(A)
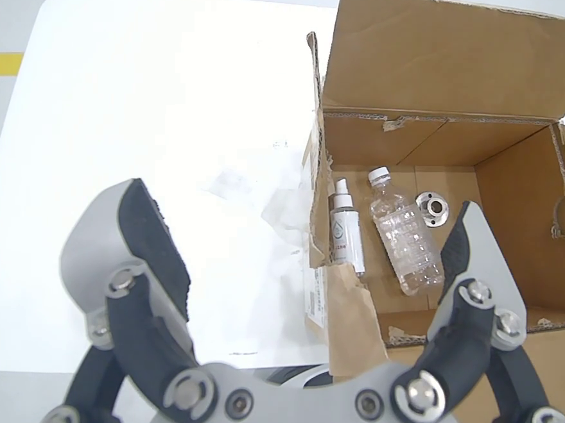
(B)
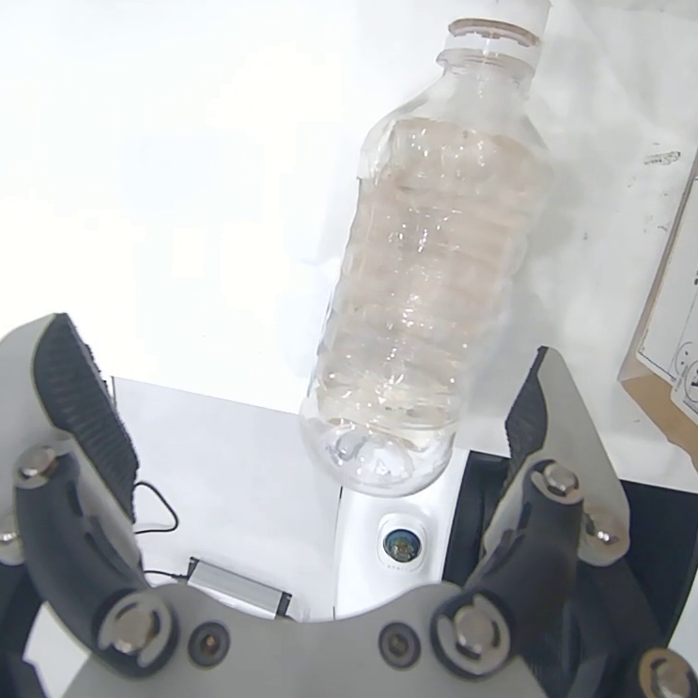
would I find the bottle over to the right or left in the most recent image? Right
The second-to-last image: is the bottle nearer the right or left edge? Right
